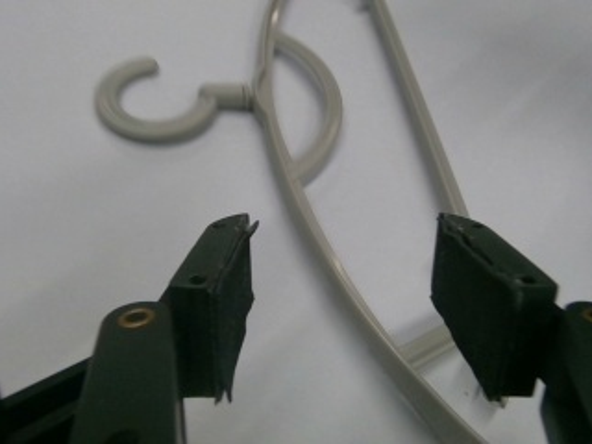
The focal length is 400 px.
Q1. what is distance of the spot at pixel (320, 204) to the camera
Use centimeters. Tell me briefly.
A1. The spot at pixel (320, 204) sits 20.2 centimeters from the camera.

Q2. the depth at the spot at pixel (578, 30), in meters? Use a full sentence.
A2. Seen from the camera, the spot at pixel (578, 30) lies at a depth of 0.341 meters.

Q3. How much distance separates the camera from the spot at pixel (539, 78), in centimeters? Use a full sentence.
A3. From the viewpoint of this photo, the spot at pixel (539, 78) is 29.4 centimeters away.

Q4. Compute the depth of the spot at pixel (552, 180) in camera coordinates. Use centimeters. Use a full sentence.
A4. The distance between the lens and the spot at pixel (552, 180) is 24.0 centimeters.

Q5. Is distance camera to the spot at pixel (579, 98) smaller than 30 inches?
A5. Yes

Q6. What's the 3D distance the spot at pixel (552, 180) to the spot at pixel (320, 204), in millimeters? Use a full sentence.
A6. The 3D distance between the spot at pixel (552, 180) and the spot at pixel (320, 204) comes to 149 millimeters.

